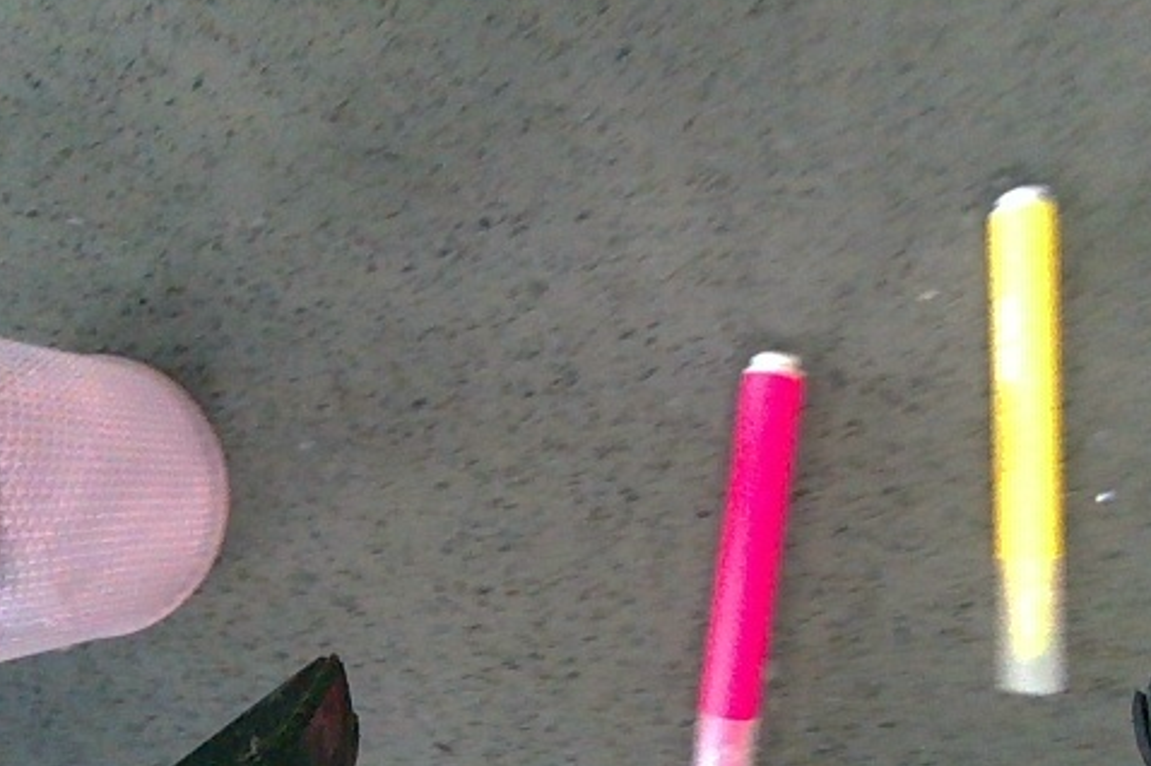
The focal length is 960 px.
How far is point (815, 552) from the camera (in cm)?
26.1
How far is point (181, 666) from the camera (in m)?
0.277
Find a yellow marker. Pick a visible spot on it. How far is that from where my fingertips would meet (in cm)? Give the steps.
Where the fingertips would meet: pixel (730, 689), depth ~ 10.0 cm
Yellow marker: pixel (1022, 227), depth ~ 24.9 cm
Ahead = object depth - fingertip depth = 24.9 - 10.0 = 14.9 cm
Right of the fingertips ~ 8.8 cm
Down from the fingertips ~ -8.7 cm
Distance = sqrt(ahead**2 + right**2 + down**2) = sqrt(14.9**2 + 8.8**2 + (-8.7)**2) = 19.4 cm
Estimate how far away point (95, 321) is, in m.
0.284
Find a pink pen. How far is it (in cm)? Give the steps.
Location: (769, 401)
Edges: (713, 598), (775, 606)
Size in pixels = sqrt((775 - 713)**2 + (606 - 598)**2) = 63 px
True size ~ 1.6 cm
Distance = focal length * true size / size in pixels = 960 * 1.6 / 63 = 24.4 cm
